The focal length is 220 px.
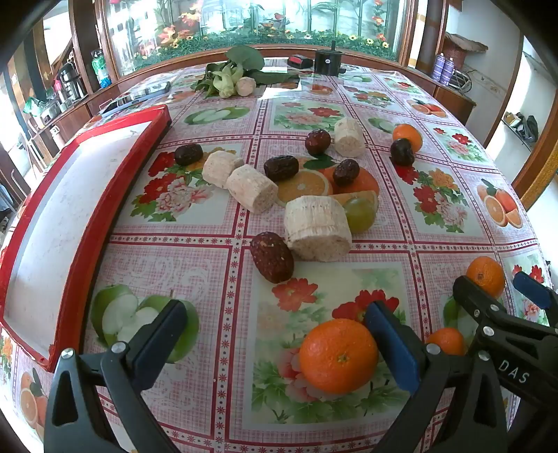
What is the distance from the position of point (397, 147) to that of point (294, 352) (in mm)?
193

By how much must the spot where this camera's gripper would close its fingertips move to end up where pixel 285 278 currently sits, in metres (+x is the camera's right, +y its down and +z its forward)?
(0.006, -0.015, -0.018)

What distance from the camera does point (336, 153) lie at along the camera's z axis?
184mm

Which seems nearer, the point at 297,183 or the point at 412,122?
the point at 297,183

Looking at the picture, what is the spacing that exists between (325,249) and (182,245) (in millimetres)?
90

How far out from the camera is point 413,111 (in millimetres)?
260

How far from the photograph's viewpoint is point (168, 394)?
3.22 inches

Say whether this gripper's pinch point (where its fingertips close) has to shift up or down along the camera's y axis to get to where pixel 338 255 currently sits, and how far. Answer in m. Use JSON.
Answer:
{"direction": "up", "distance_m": 0.026}

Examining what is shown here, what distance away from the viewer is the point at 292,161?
0.154 metres

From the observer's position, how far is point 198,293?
0.377 feet

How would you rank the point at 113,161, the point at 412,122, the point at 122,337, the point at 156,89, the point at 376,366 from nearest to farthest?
1. the point at 376,366
2. the point at 122,337
3. the point at 113,161
4. the point at 412,122
5. the point at 156,89

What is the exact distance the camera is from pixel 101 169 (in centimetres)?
18.4

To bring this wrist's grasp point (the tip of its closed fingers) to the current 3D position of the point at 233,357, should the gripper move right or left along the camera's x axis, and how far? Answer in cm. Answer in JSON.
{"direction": "left", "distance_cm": 2.2}

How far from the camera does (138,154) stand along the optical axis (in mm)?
158

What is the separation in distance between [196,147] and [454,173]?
28.2 cm

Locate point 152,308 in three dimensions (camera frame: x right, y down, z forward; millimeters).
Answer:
(-74, 41, 109)

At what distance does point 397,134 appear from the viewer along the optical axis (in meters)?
0.178

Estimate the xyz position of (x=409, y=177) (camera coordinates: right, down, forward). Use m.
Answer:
(0.129, -0.060, 0.171)

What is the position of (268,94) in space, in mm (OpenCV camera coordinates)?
(-12, -217, 265)

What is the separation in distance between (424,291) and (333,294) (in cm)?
6.5

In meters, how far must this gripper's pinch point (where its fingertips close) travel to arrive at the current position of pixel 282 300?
0.017

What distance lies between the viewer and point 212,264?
125 millimetres

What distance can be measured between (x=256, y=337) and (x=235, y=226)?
72 mm

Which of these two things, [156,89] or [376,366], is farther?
[156,89]

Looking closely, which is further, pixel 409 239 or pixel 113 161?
pixel 113 161

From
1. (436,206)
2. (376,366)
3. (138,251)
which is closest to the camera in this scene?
(376,366)

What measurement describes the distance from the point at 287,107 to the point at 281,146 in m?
0.095
